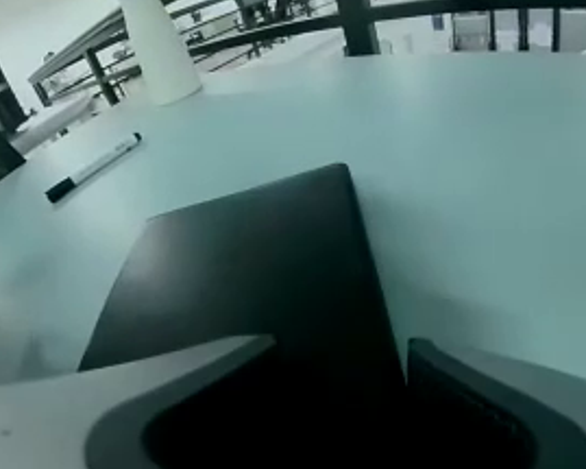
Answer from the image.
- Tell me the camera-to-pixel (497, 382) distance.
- roughly 6.6 cm
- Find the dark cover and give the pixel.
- (249, 269)
